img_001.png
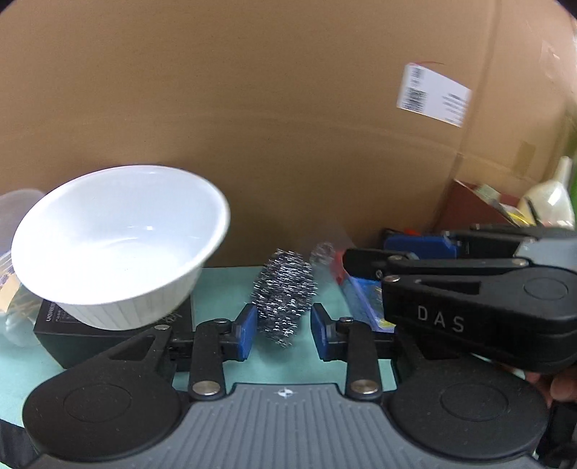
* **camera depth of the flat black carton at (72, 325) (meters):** 0.11
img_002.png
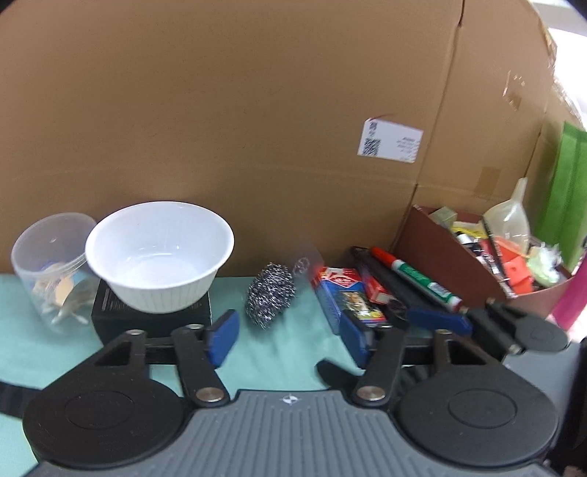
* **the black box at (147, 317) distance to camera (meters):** 0.18
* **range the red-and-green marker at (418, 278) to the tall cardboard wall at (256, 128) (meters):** 0.23
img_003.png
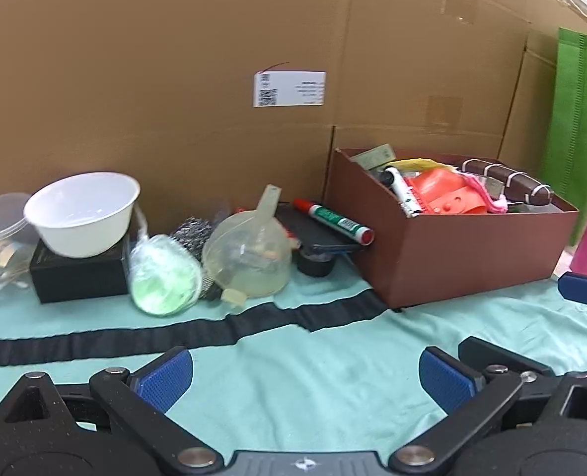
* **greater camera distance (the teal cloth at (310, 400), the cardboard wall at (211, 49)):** cardboard wall
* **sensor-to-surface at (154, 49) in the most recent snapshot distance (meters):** 0.32
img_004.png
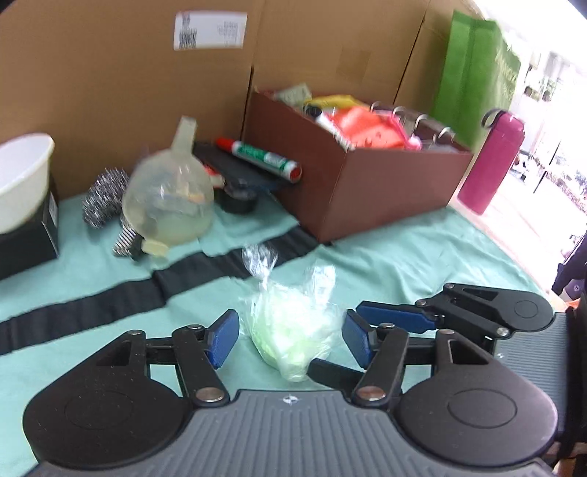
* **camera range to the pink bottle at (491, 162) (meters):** 0.35
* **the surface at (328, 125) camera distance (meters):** 0.25
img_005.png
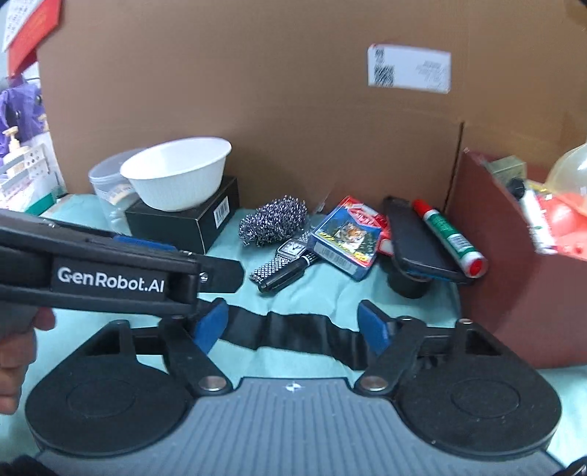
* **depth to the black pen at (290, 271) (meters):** 0.21
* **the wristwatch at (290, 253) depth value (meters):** 0.23
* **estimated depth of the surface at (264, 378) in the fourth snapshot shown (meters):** 0.16
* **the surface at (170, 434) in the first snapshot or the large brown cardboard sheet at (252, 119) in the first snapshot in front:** surface at (170, 434) in the first snapshot
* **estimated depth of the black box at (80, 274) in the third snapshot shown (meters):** 0.31
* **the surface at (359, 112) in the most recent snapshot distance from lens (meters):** 0.23
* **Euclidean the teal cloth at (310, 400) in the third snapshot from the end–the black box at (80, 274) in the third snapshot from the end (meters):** 0.24
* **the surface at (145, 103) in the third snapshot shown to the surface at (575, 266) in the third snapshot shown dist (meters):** 0.60
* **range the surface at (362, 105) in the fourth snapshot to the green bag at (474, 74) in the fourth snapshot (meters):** 0.30
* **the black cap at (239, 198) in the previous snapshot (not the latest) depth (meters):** 0.25
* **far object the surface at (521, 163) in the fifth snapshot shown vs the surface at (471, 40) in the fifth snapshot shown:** surface at (521, 163) in the fifth snapshot shown
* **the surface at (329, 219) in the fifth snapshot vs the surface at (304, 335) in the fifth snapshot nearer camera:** surface at (304, 335) in the fifth snapshot
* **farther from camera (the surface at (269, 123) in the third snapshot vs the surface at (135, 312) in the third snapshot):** surface at (269, 123) in the third snapshot
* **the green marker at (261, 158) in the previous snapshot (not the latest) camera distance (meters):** 0.26
